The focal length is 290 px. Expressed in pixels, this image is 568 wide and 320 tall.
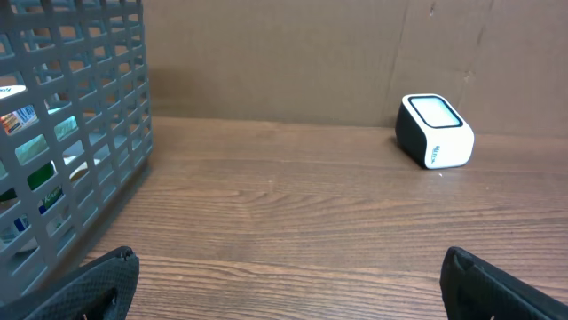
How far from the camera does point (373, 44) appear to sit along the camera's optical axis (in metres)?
0.55

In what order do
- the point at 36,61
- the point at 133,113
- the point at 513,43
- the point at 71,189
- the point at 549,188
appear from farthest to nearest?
the point at 513,43, the point at 549,188, the point at 133,113, the point at 71,189, the point at 36,61

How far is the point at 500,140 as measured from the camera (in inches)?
22.86

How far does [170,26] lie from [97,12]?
0.34 metres

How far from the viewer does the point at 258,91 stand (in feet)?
2.02

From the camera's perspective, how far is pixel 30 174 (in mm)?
206

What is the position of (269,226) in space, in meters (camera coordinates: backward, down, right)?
(-0.349, 0.079, -0.019)

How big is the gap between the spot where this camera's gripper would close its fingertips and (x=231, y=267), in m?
0.22

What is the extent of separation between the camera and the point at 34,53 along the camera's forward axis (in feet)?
0.65

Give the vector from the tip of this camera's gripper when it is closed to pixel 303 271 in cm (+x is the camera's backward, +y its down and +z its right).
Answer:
(-19.9, 8.0, 2.0)

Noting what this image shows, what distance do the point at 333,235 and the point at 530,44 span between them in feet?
1.73

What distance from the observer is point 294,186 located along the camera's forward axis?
1.389 feet

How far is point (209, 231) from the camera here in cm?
33.9

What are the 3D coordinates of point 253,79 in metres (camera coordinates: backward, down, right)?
(-0.604, -0.169, -0.066)

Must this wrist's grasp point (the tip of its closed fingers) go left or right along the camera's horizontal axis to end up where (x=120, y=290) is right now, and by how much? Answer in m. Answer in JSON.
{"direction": "left", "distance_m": 0.048}

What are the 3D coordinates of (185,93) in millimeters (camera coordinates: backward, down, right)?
(-634, -147, -218)

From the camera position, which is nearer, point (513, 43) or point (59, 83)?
point (59, 83)

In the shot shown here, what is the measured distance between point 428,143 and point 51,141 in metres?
0.47

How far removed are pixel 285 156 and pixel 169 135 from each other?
0.24m

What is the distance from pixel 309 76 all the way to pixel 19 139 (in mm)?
484

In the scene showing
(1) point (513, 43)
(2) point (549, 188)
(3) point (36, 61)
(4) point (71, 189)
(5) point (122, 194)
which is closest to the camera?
(3) point (36, 61)

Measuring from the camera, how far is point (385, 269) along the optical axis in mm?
298

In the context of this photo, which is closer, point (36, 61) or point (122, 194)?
point (36, 61)

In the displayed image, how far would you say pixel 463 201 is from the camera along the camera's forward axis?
404 mm

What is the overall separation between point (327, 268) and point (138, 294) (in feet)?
0.60

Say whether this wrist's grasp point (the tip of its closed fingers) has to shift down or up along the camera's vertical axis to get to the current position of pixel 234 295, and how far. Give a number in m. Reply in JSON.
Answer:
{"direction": "down", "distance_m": 0.092}
